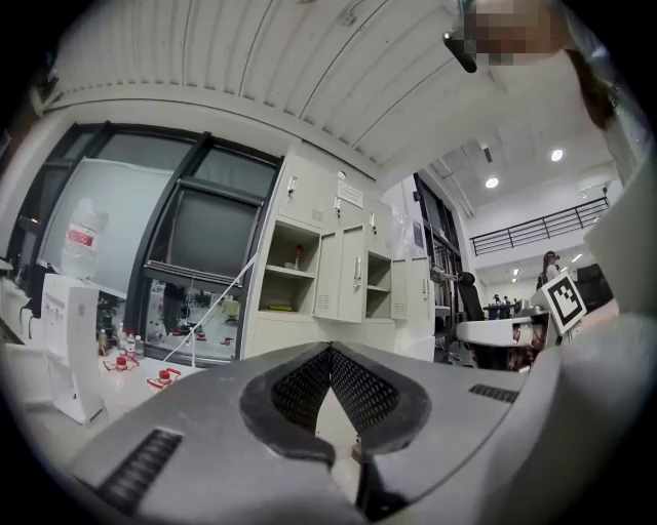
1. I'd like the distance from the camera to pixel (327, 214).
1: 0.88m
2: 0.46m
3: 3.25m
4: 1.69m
1: 0.88m
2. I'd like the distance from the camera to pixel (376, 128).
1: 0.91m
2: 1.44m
2: 1.44m
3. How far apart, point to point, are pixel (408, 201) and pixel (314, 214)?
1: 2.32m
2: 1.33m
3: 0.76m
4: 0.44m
1: 2.32m
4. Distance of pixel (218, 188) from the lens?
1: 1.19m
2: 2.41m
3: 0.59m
1: 1.19m
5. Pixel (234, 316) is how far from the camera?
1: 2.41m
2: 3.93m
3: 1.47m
3: 1.47m
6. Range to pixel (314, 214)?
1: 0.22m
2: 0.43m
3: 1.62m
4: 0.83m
4: 0.83m
